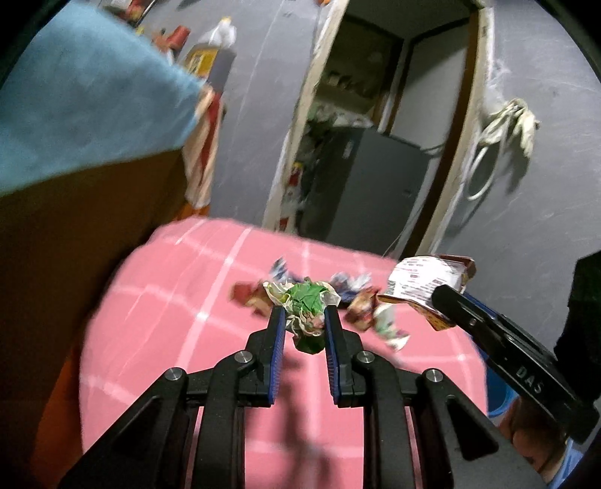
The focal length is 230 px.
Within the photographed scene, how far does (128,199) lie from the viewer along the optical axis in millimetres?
199

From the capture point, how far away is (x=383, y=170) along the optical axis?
1117 mm

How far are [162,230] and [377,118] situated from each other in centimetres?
201.2

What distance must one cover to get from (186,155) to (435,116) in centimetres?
148.9

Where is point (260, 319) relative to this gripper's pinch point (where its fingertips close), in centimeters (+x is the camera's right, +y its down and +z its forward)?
(-4.2, 3.3, 9.5)

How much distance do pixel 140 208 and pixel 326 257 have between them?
12.33 inches

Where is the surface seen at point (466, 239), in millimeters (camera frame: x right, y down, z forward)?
(750, -65, 857)

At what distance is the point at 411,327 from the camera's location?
28.1 centimetres

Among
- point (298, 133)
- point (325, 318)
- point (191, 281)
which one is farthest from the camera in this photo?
point (298, 133)

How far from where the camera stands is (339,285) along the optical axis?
31.1cm

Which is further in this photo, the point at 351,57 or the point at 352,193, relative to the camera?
the point at 351,57

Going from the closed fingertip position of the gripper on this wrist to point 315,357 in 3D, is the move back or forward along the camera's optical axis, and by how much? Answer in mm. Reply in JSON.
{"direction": "forward", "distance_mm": 68}

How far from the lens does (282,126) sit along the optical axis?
63.6cm

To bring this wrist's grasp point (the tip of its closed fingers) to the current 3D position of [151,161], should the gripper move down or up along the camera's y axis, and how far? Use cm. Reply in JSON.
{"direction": "up", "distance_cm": 14.8}

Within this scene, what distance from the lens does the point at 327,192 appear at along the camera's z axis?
4.389 feet

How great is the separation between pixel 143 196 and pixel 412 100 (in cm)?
189.9

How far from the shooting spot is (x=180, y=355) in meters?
0.151

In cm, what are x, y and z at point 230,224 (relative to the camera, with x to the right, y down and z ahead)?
(-12.3, -5.0, 38.6)

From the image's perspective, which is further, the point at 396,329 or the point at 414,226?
the point at 414,226

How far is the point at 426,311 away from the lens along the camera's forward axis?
14.5cm

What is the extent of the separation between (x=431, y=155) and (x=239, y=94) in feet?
3.750

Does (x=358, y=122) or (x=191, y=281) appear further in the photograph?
(x=358, y=122)

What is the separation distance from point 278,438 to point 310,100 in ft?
2.569

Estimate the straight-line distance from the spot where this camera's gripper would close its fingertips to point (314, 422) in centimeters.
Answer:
9.4

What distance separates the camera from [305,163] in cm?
166.0

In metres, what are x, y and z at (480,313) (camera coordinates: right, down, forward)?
(0.114, 0.038, 0.110)

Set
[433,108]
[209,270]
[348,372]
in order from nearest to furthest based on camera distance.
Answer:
[348,372]
[209,270]
[433,108]
